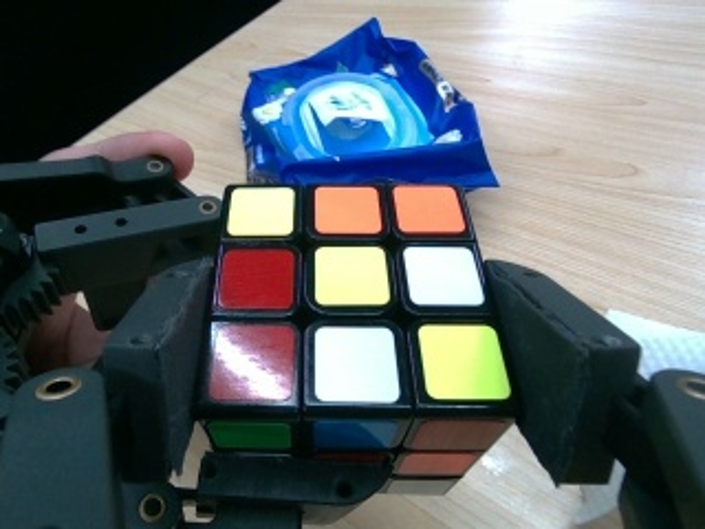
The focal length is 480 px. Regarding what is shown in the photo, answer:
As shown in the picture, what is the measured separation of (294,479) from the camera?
0.096 metres

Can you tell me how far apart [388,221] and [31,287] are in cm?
8.6

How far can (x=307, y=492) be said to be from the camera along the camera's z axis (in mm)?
95

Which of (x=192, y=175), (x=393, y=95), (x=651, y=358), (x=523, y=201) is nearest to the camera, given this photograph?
(x=651, y=358)

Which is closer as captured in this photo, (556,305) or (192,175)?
(556,305)

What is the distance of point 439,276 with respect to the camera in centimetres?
9.4

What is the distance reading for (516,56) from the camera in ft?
1.227

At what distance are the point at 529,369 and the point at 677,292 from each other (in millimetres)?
182

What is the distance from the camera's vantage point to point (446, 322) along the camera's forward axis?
88 millimetres

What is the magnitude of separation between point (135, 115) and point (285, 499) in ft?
1.429

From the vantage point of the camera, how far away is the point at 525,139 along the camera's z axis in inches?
12.15

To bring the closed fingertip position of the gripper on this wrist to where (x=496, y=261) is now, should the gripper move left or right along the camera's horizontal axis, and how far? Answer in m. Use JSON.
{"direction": "right", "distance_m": 0.030}

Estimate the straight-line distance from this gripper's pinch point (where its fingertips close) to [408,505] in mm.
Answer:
111

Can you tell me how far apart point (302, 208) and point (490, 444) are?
0.058 meters

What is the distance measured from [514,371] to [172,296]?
0.059 metres

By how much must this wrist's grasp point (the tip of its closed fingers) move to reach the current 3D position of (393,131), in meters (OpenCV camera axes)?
(0.026, -0.088, 0.185)

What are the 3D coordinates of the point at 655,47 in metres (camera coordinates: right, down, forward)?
(0.207, -0.149, 0.348)

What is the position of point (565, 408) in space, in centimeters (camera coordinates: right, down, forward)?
(3.0, 2.1, 7.1)

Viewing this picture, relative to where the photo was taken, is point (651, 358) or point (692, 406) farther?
point (651, 358)

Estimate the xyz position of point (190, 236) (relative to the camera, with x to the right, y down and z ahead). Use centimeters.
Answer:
(-4.5, -0.8, 12.8)

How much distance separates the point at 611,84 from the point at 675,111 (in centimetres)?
4.5

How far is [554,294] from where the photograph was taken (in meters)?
0.083

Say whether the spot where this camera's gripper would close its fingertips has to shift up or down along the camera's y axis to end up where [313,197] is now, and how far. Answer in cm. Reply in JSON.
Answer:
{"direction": "up", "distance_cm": 2.1}

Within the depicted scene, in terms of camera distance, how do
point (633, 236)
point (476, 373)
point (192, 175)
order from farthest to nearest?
1. point (192, 175)
2. point (633, 236)
3. point (476, 373)

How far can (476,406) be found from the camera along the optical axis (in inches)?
3.14

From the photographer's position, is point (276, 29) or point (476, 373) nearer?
point (476, 373)

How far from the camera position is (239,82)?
1.434 ft
